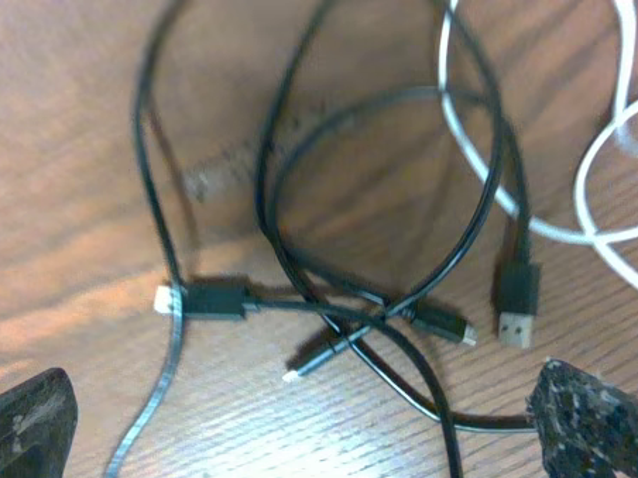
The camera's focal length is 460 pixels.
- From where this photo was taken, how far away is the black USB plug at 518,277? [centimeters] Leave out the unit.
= 18.0
